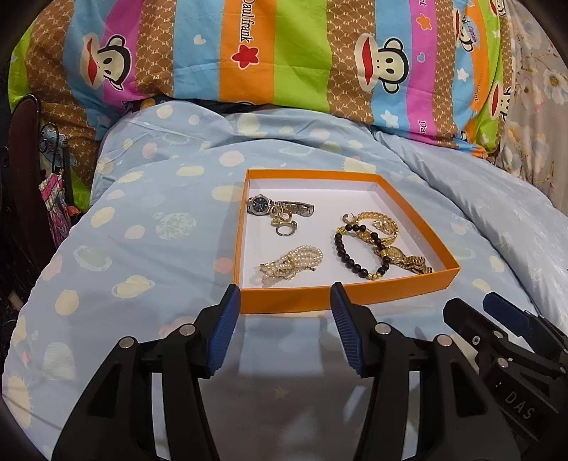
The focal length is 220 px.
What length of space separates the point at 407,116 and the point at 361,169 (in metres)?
0.39

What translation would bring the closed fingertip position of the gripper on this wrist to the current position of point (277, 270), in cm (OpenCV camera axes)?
(-0.5, -0.2, 4.6)

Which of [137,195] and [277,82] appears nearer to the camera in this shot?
[137,195]

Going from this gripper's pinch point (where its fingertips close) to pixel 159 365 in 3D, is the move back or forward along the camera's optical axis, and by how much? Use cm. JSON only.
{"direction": "back", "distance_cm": 7.0}

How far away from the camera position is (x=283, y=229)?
24.0 centimetres

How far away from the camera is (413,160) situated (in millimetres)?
432

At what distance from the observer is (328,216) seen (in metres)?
0.27

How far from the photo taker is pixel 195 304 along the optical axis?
15.7cm

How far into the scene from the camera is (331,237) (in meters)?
0.23

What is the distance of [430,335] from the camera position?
5.35 inches

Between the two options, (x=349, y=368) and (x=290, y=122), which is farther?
(x=290, y=122)

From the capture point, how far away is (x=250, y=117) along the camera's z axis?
0.49 m

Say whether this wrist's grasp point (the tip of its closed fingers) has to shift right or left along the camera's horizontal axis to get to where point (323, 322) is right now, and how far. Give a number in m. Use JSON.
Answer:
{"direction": "right", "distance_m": 0.029}

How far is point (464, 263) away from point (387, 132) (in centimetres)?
52.0

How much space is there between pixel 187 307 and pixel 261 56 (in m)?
0.55

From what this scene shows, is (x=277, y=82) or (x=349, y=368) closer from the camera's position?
(x=349, y=368)

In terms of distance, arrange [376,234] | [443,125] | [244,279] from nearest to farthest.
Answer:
[244,279] → [376,234] → [443,125]

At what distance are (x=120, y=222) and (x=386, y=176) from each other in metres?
0.43

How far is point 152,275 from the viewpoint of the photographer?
0.571 feet

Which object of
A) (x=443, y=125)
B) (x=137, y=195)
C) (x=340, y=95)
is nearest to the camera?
(x=137, y=195)

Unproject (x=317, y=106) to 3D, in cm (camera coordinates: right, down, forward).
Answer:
(8.5, -31.8, 49.3)

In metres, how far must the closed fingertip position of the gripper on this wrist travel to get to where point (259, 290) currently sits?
0.02

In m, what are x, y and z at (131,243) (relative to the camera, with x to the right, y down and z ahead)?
(-0.172, 0.015, 0.203)

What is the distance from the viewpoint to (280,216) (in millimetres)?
252

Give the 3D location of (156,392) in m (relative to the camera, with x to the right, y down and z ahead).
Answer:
(-0.084, 0.107, 0.095)

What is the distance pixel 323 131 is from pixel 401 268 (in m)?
0.38

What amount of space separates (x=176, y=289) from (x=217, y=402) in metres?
0.10
